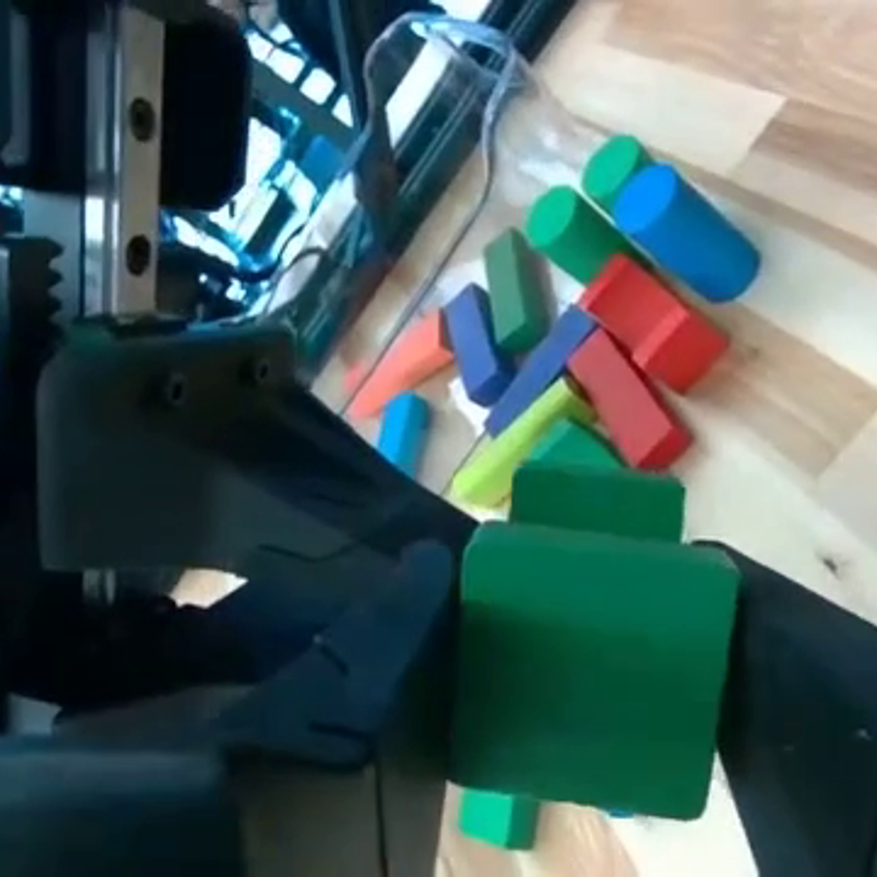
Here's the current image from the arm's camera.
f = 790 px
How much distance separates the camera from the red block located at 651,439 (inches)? 12.4
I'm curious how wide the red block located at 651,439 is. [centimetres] 2.5
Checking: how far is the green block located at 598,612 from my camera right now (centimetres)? 8.7
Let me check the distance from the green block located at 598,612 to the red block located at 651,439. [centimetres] 23.5
